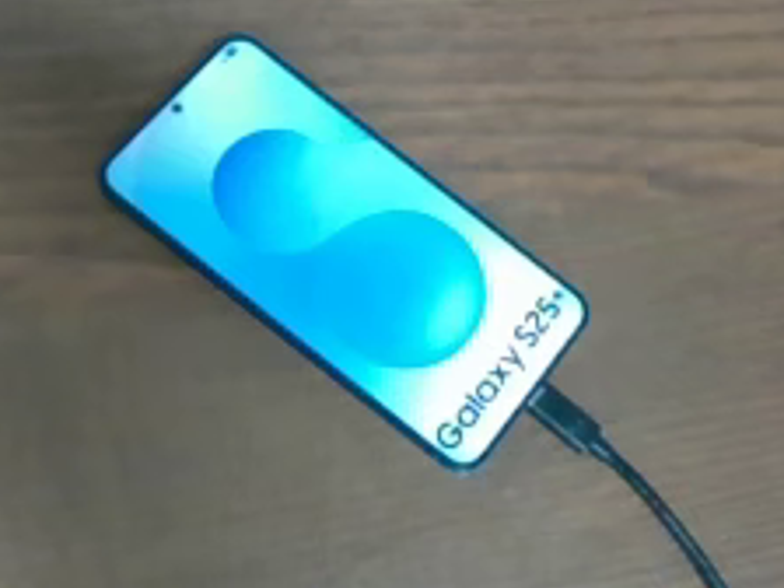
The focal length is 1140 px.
Confirm or deny: the phone is wider than 5 cm. Answer: yes
real length of the phone, in centimetres? Answer: 15.5 cm, roughly.
Give me the range from the camera to the phone. Measure in centimetres. Answer: It's roughly 37.6 cm from the lens.
